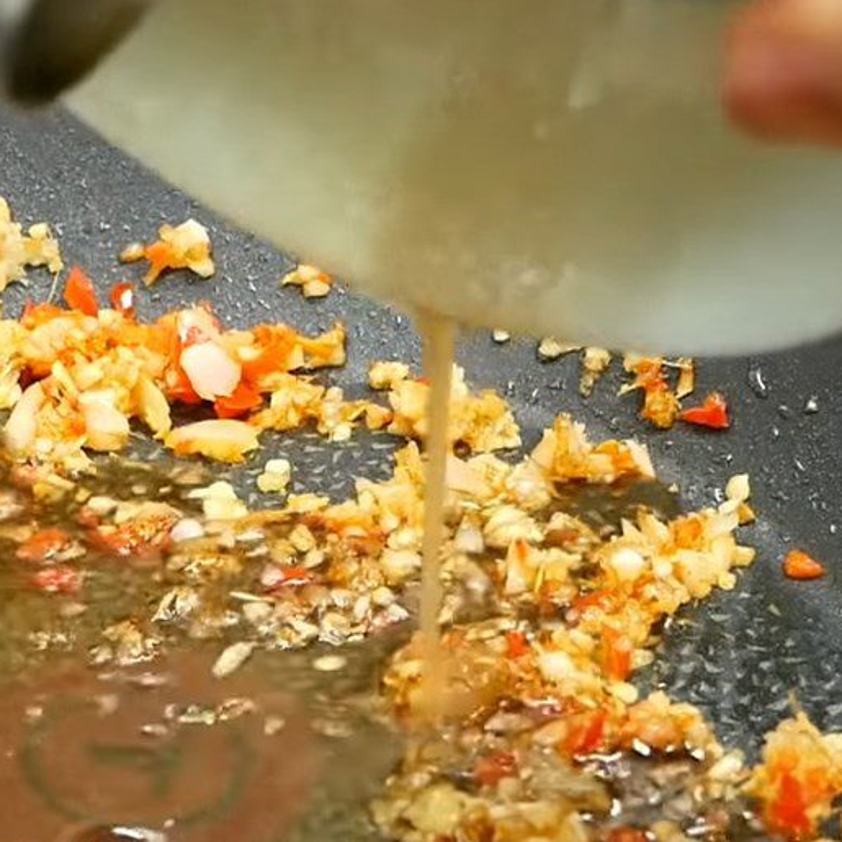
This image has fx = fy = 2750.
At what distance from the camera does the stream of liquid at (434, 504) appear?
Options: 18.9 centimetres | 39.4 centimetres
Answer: 39.4 centimetres
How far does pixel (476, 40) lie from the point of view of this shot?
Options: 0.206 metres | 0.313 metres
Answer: 0.313 metres
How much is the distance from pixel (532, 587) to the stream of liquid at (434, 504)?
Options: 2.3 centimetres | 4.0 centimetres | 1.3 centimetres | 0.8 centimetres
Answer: 4.0 centimetres
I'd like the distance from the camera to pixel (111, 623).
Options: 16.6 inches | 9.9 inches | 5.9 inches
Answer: 16.6 inches
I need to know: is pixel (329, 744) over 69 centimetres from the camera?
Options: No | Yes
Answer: No
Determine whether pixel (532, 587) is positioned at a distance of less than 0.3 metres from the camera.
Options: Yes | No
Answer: No
